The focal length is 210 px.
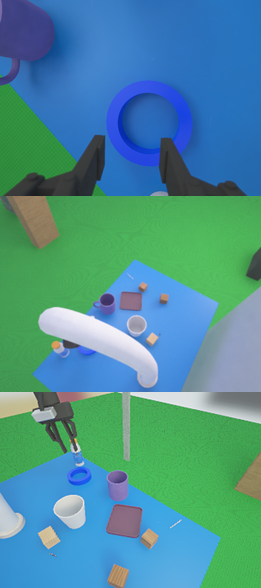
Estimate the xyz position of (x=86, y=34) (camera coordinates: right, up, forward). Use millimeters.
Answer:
(-61, 87, 293)

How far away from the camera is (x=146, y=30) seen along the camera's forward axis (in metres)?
0.277

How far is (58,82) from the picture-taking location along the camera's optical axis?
12.00 inches

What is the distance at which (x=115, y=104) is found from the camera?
0.265 m

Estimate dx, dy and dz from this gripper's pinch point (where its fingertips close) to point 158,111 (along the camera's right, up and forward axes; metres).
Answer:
(0.036, 0.019, 0.135)

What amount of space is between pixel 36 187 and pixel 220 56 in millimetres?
247

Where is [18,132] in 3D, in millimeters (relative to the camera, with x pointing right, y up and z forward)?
(-663, -207, 1264)

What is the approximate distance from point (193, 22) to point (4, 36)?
218 millimetres

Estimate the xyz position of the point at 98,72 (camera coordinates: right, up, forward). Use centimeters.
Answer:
(-4.4, 3.5, 29.2)

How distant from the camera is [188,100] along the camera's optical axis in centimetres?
27.1

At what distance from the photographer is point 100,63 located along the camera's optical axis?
0.955 ft

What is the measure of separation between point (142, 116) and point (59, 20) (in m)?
0.178

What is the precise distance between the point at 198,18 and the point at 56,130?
0.806 ft

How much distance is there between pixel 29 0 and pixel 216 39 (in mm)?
265

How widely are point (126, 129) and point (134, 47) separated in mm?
111

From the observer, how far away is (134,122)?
0.938 feet

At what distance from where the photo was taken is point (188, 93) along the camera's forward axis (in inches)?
10.64

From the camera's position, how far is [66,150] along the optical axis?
120.9 centimetres

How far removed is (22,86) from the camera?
0.316 meters
